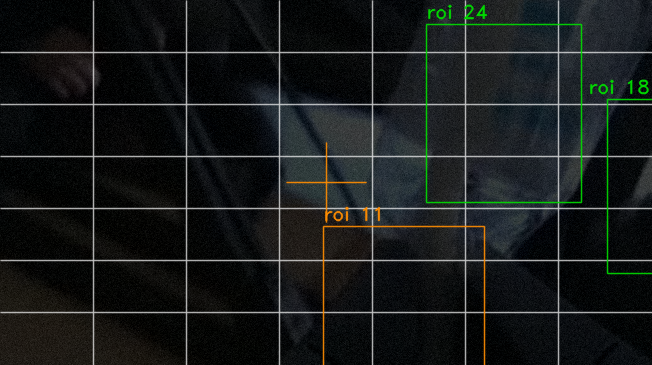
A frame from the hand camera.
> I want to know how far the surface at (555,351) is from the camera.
Maybe 7.3 cm.
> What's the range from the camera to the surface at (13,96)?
Approximately 43.9 cm.
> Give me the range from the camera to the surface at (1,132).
Roughly 44.3 cm.
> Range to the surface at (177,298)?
Roughly 43.0 cm from the viewpoint.
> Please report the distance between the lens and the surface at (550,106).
9.8 cm or so.
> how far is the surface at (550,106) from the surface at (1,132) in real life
40.0 cm
